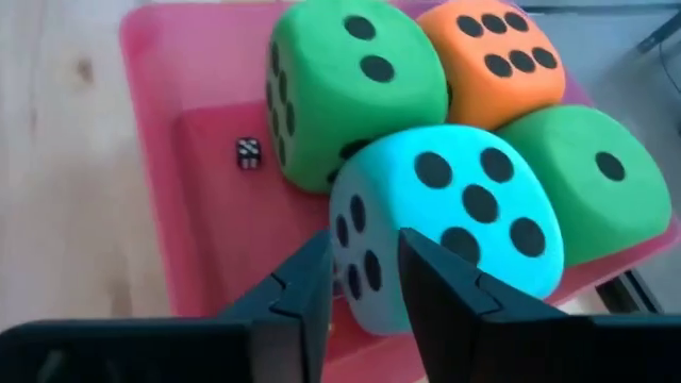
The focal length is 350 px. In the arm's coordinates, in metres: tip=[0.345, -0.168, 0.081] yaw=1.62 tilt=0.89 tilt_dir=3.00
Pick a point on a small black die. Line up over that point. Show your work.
Small black die: at (249, 150)
Where the gripper would land: (321, 303)
Gap right in the picture ≈ -0.047 m
Gap up in the picture ≈ 0.079 m
Picture right, in the arm's axes = (cos(yaw), sin(yaw)) = (cos(1.62), sin(1.62)) = (-0.049, 0.999)
Picture up, in the arm's axes = (-sin(yaw), cos(yaw)) = (-0.999, -0.049)
Move = gap right · picture right + gap up · picture up = -0.047 · (-0.049, 0.999) + 0.079 · (-0.999, -0.049) = (-0.077, -0.051) m
Goal = tip + move = (0.345, -0.168) + (-0.077, -0.051) = (0.268, -0.219) m
Length of the move = √((-0.077)² + (-0.051)²) = 0.092 m
Already lined up (within 0.02 m)? 0.092 ≥ 0.02, so no
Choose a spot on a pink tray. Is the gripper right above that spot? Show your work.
Pink tray: at (237, 219)
Where the gripper would land: (321, 303)
Gap right in the picture ≈ -0.049 m
Gap up in the picture ≈ 0.042 m
Picture right, in the arm's axes = (cos(yaw), sin(yaw)) = (cos(1.62), sin(1.62)) = (-0.049, 0.999)
Picture up, in the arm's axes = (-sin(yaw), cos(yaw)) = (-0.999, -0.049)
Move = gap right · picture right + gap up · picture up = -0.049 · (-0.049, 0.999) + 0.042 · (-0.999, -0.049) = (-0.040, -0.051) m
Goal = tip + move = (0.345, -0.168) + (-0.040, -0.051) = (0.305, -0.219) m
Length of the move = √((-0.040)² + (-0.051)²) = 0.065 m
Lined up (within 0.02 m)? 0.065 ≥ 0.02, so no
